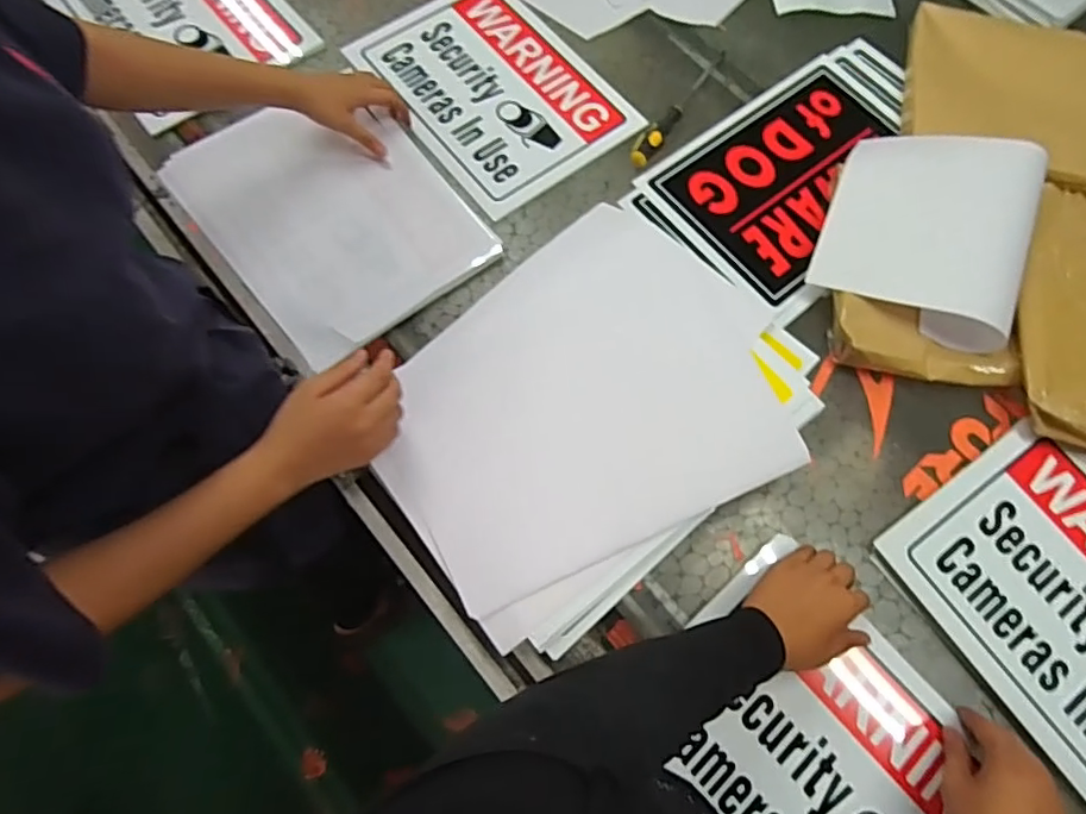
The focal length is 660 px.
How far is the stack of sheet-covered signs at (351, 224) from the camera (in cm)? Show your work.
Opposite edges: (247, 116), (410, 317)
Real size ≈ 31.0 cm
Size in the image = √((410 − 247)² + (317 − 116)²) = 259 px
Depth = focal length × real size / size in the image = 660 × 31.0 / 259 = 79.0 cm
